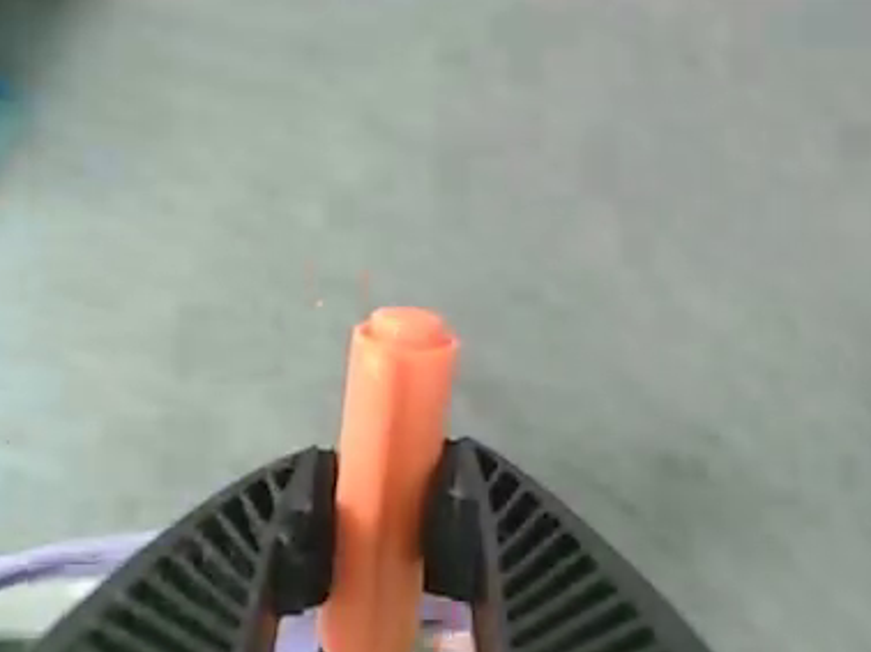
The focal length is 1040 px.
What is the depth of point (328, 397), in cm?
43.8
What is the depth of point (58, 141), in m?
0.552
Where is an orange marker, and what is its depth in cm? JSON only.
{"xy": [404, 351], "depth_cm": 11.6}
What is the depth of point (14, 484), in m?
0.460
